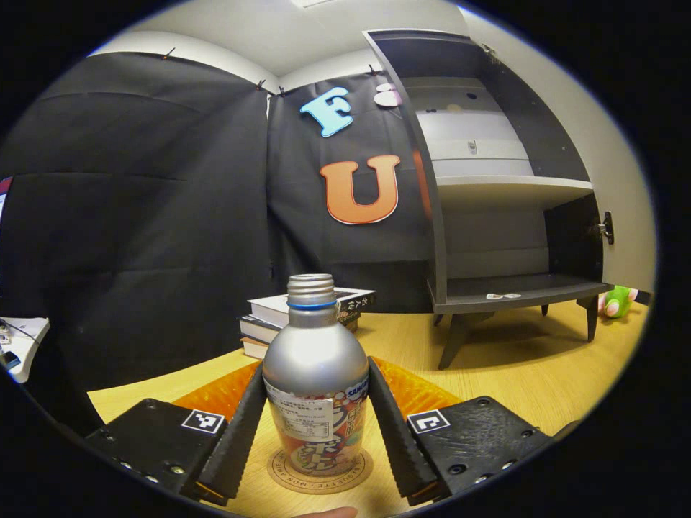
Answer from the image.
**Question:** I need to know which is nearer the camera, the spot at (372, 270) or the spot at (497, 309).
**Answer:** The spot at (497, 309).

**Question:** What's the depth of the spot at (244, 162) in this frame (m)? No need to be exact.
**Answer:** It's roughly 0.80 metres from the lens.

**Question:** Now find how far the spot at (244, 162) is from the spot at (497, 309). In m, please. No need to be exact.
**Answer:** Around 0.98 metres, point to point.

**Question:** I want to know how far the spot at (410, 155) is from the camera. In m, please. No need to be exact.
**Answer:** Roughly 0.75 metres from the viewpoint.

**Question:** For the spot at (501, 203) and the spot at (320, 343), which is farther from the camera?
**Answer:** The spot at (501, 203) is the farther one.

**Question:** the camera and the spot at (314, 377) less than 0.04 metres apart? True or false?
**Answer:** false

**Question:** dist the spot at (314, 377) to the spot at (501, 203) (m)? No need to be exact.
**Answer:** I get 0.50 metres.

